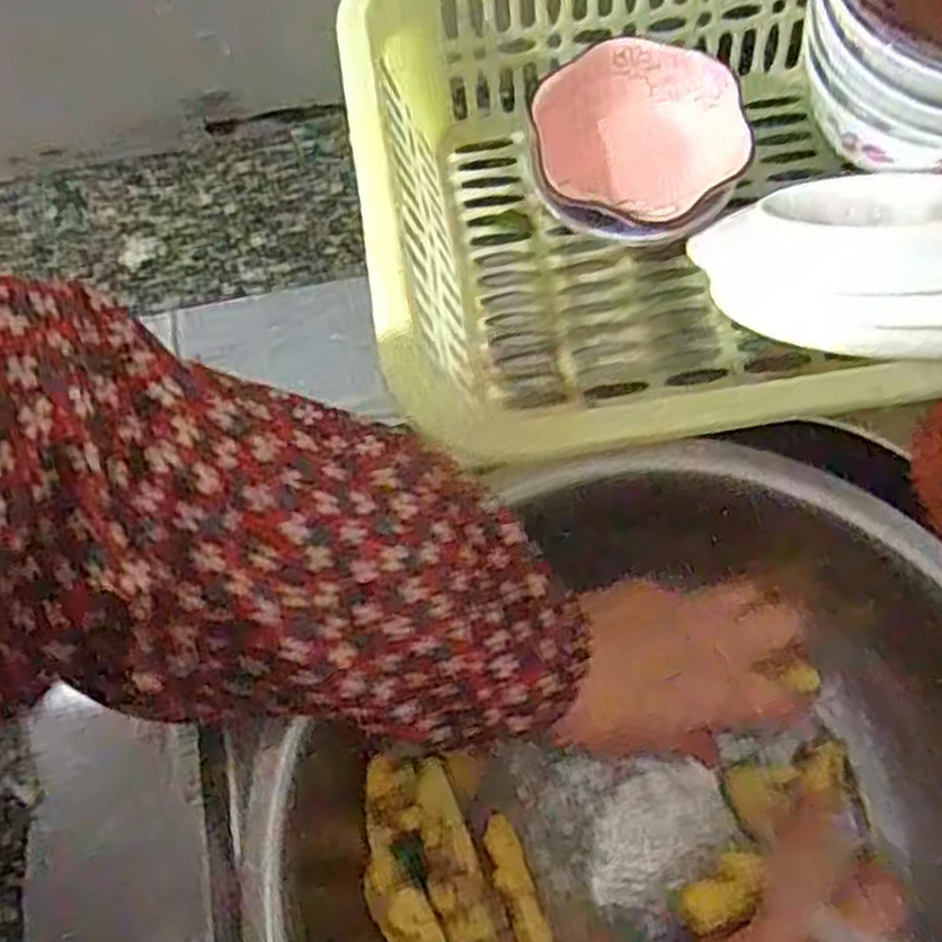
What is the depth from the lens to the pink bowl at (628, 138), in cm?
42.9
